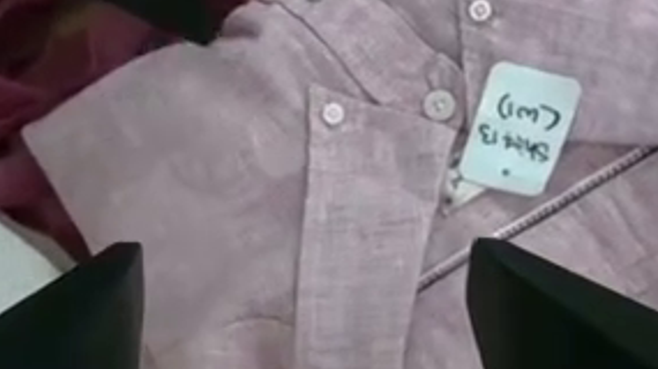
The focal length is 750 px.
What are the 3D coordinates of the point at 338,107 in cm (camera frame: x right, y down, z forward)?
(0.3, -3.3, 32.0)

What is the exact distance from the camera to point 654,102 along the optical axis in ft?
0.990

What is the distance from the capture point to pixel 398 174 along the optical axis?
31.0cm

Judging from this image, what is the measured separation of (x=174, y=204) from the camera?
1.020 feet

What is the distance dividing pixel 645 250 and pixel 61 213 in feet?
0.824

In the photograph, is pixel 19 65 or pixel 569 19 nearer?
pixel 569 19

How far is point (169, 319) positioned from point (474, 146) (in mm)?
141

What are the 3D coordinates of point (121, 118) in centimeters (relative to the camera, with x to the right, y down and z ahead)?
(-9.2, -2.9, 32.3)

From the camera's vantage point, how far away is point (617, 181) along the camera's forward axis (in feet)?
1.004

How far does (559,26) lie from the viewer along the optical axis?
318 mm

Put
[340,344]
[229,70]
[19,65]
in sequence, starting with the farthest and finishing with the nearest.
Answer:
[19,65] → [229,70] → [340,344]

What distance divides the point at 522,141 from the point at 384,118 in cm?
5.6

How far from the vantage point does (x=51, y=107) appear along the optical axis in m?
0.360

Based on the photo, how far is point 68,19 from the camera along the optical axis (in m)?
0.395

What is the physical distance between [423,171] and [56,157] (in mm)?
160

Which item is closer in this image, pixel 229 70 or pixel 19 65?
pixel 229 70

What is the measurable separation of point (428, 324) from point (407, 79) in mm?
104

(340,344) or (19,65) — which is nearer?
(340,344)

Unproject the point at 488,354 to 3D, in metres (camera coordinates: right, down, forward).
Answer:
(0.021, 0.022, 0.102)

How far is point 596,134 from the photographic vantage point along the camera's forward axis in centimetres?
30.6

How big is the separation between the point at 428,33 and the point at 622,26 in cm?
7.7

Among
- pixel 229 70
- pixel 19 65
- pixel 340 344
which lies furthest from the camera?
pixel 19 65

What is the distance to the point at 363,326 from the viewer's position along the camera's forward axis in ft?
0.914
